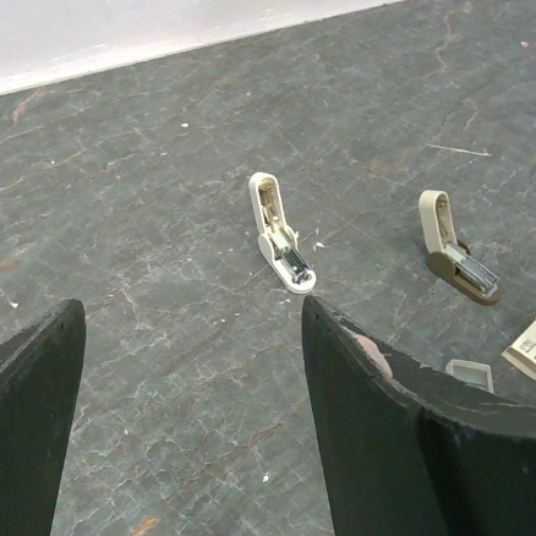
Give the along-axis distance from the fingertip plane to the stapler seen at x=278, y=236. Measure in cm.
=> about 23.0 centimetres
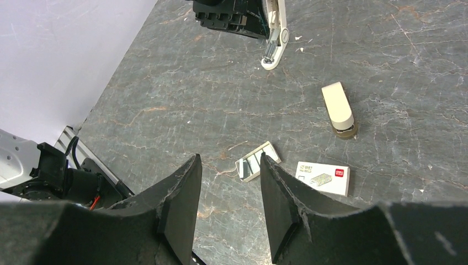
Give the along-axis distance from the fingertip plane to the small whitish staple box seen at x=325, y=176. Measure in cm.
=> about 4.4 centimetres
